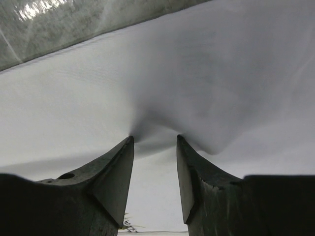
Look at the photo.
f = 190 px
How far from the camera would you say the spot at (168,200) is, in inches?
8.5 in
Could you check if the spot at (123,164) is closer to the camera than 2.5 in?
no
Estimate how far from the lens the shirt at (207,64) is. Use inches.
4.2 in
